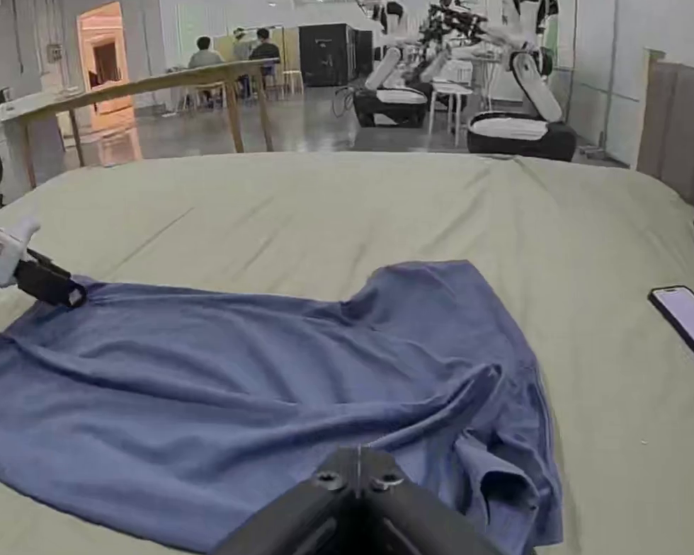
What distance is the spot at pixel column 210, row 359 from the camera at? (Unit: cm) I'd estimate 38 cm.
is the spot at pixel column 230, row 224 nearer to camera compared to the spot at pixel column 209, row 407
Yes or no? No
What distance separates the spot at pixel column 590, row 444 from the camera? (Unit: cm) Somewhere near 28 cm.
